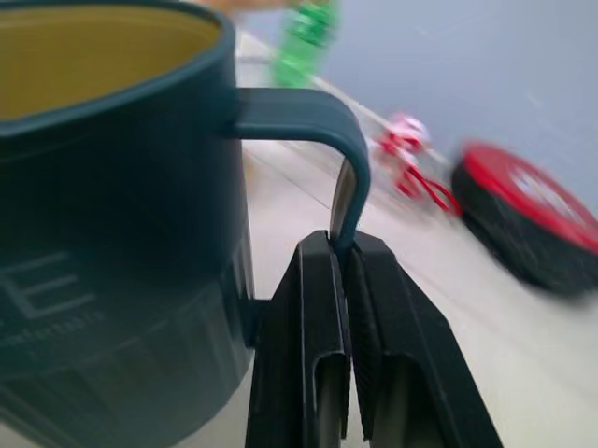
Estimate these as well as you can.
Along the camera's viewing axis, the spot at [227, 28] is 7.0 centimetres out.
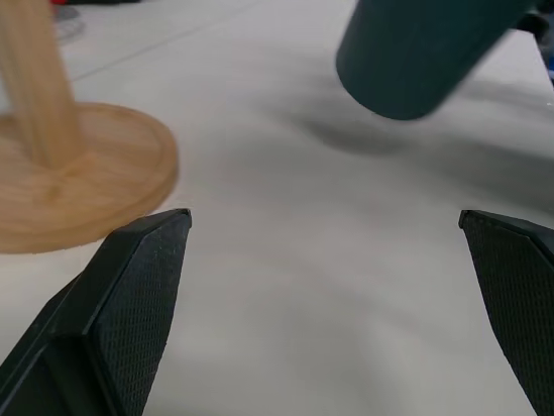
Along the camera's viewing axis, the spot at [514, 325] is 7.7 centimetres out.
